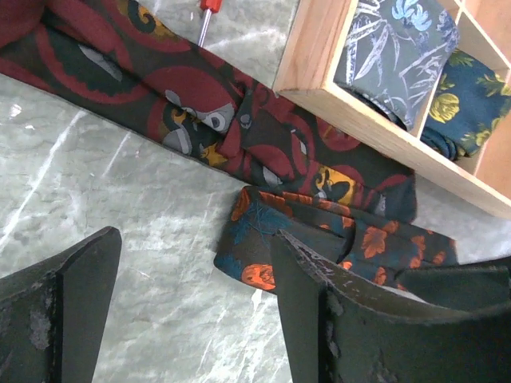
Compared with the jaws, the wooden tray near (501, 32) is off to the right.
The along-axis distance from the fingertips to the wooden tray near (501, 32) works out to 25cm.
